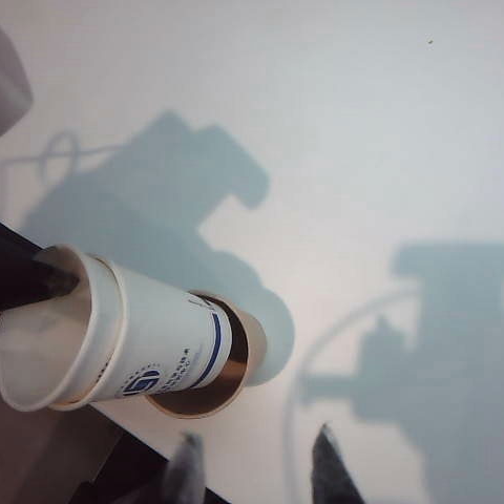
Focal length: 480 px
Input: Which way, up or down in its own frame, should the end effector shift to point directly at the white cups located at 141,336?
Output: To aim directly at the white cups located at 141,336, the end effector must shift, in its own frame, down.
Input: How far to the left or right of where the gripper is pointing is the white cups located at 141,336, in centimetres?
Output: I need to move sideways to line up with the white cups located at 141,336, and the move is 6.5 cm to the left.
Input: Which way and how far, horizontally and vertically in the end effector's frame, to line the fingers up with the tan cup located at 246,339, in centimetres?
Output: To center the tan cup located at 246,339 on the tool axis, the gripper moves 3.1 cm to the left and 11.8 cm down.
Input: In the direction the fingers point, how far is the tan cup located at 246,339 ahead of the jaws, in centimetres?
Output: Depth-wise, along the approach, the tan cup located at 246,339 lies in front of the fingers by 15.8 cm.
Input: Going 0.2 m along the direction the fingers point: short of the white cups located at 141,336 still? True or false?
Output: False.
